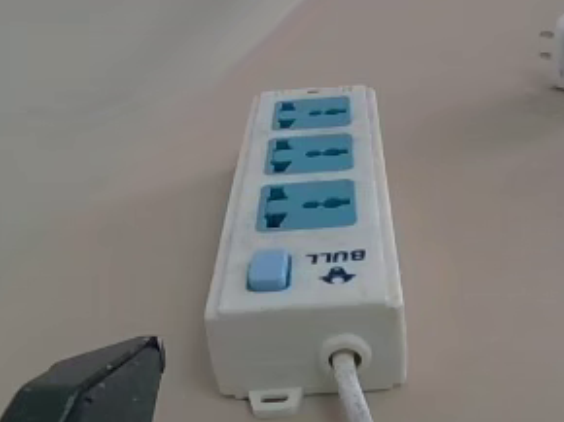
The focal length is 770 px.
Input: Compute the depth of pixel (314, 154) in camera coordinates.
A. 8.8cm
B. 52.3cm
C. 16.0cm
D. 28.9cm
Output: D.
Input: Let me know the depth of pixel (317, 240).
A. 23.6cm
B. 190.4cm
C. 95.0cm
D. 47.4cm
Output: A.
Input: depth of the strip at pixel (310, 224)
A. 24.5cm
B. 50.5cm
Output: A.
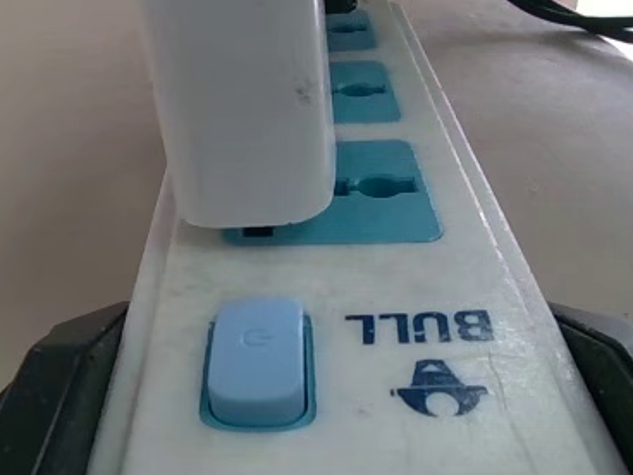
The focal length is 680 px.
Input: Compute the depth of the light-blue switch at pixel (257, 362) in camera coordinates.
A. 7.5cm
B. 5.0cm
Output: A.
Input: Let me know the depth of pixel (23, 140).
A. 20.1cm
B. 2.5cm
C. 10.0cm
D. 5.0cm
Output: A.
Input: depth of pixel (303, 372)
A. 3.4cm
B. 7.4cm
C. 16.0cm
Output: B.
